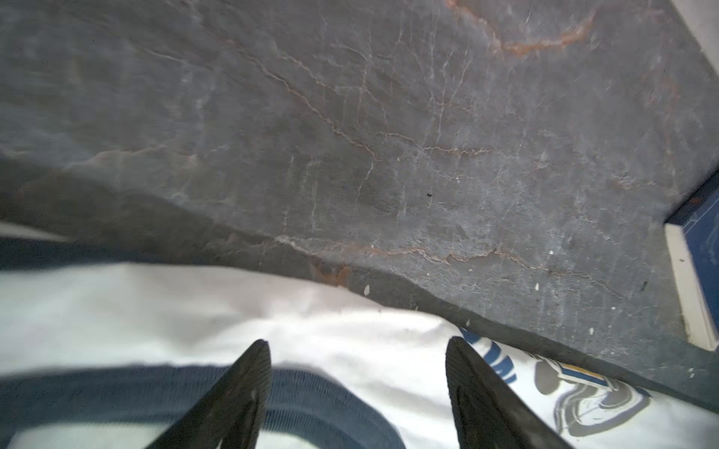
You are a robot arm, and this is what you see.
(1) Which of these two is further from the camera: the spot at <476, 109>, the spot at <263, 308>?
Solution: The spot at <476, 109>
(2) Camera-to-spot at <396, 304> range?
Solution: Approx. 14.1cm
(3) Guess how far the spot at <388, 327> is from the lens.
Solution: Approx. 14.1cm
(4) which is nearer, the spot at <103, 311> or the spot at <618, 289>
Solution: The spot at <103, 311>
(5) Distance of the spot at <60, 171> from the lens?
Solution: Approx. 9.5cm
